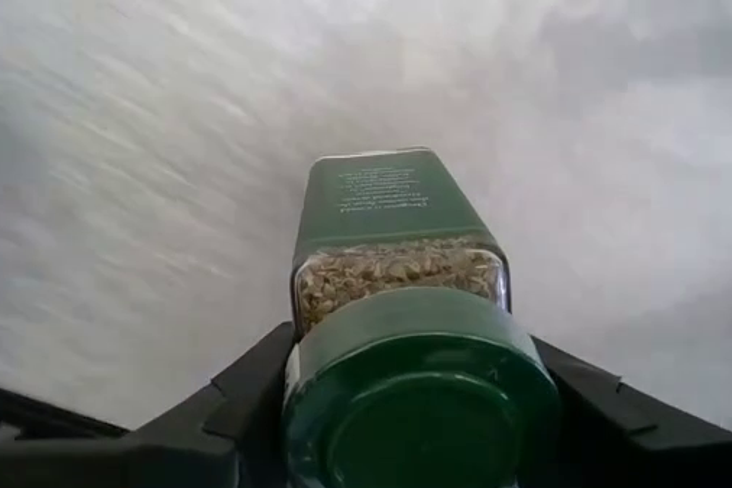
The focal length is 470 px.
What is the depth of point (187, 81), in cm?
17.1
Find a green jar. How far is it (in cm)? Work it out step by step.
Location: (423, 410)
Endpoints: (300, 335), (523, 333)
Span in pixels = sqrt((523 - 300)^2 + (335 - 333)^2) = 223 px
Physical span ≈ 3.5 cm
Depth = focal length * physical span / span in pixels = 470 * 3.5 / 223 = 7.4 cm
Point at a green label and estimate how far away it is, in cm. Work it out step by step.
Location: (384, 196)
Endpoints: (302, 211), (463, 195)
Span in pixels = sqrt((463 - 302)^2 + (211 - 195)^2) = 162 px
Physical span ≈ 3.7 cm
Depth = focal length * physical span / span in pixels = 470 * 3.7 / 162 = 10.7 cm
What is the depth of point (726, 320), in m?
0.210
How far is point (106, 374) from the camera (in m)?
0.220
